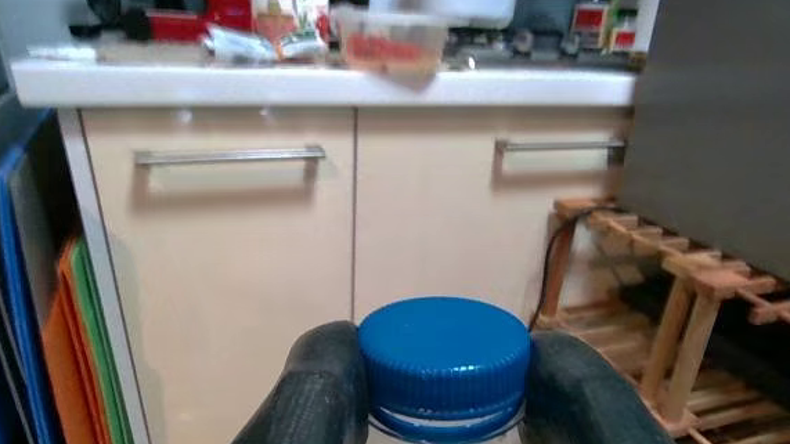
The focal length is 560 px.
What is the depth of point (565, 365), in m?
0.079
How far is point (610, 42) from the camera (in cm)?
104.9
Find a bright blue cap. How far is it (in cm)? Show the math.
Position in the image: (448, 358)
Edges: (367, 370), (526, 370)
Size in the image = 526 - 367 = 159 px
Physical size ≈ 2.4 cm
Depth = focal length · physical size / size in the image = 560 · 2.4 / 159 = 8.5 cm
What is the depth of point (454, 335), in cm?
9.0
